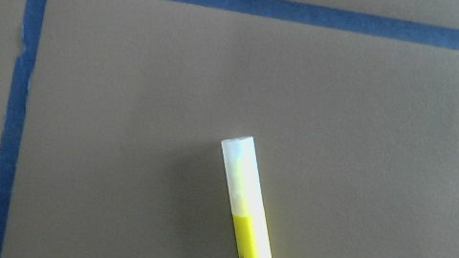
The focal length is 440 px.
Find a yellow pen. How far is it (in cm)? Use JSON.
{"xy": [242, 177], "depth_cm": 21.0}
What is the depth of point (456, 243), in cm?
22.1
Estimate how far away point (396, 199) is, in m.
0.221
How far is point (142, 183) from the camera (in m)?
0.221
